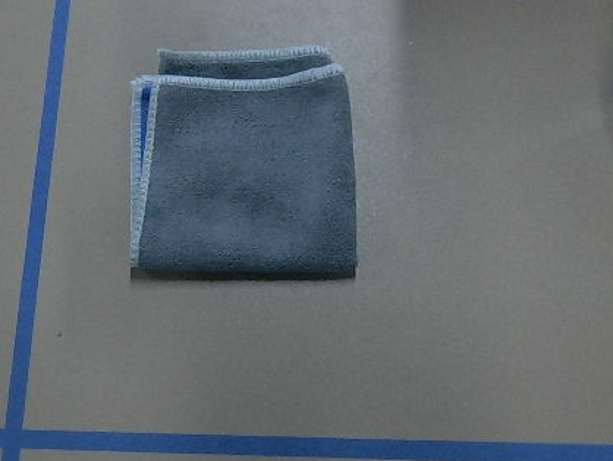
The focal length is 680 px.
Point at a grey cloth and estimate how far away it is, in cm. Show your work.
Position in the image: (242, 165)
Opposite edges: (132, 160), (352, 160)
Size in the image = 352 − 132 = 220 px
Actual size ≈ 12.6 cm
Distance = focal length × actual size / size in the image = 680 × 12.6 / 220 = 38.9 cm
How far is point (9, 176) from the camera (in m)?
0.409
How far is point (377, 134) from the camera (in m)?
0.393
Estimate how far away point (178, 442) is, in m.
0.358
